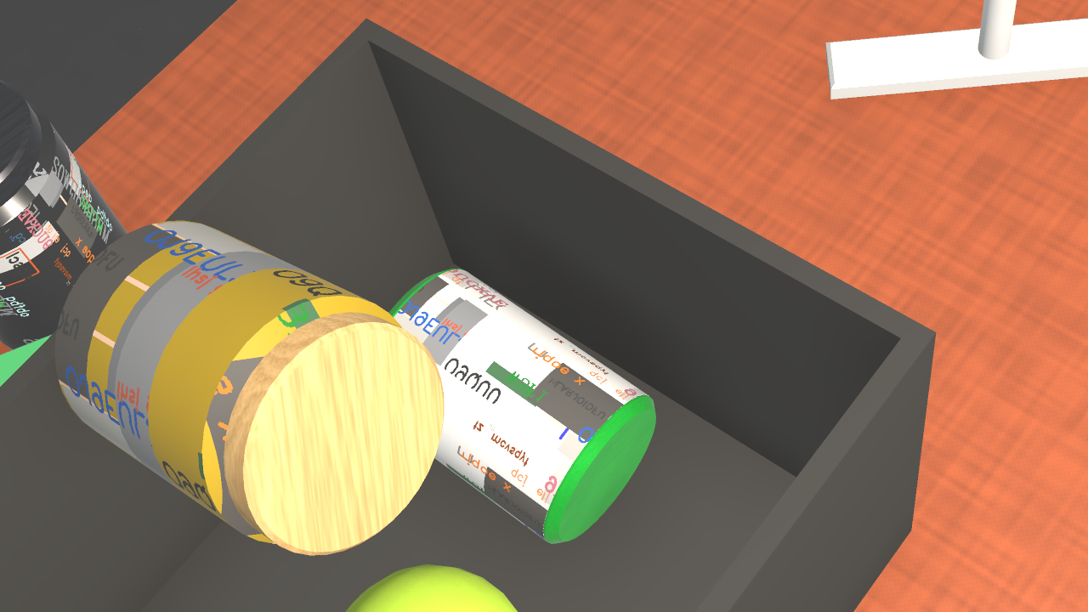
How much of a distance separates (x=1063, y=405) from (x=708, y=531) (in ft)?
0.539

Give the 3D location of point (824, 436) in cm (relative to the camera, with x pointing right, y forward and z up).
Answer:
(11.2, 61.7, -5.2)

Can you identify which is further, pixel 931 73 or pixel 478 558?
pixel 931 73

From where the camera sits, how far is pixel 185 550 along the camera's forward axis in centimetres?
69.2

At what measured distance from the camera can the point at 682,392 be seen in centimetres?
68.4

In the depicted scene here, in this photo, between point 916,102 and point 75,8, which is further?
point 75,8

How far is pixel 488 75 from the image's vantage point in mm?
817

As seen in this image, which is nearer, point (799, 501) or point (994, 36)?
point (799, 501)

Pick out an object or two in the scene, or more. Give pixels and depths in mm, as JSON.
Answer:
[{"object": "can", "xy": [526, 407], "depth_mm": 623}]

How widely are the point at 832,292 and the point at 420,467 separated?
0.498 ft

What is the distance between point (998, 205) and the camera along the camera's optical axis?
0.729 meters

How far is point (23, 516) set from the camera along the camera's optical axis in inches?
23.23

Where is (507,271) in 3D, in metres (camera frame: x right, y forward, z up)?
(-0.017, 0.714, 0.016)

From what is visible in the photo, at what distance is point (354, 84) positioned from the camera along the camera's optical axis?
622 millimetres

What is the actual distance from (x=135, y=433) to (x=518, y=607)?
8.14 inches

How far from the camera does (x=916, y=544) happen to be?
651 millimetres

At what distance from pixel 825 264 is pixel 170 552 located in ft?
1.070

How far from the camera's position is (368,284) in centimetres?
70.4
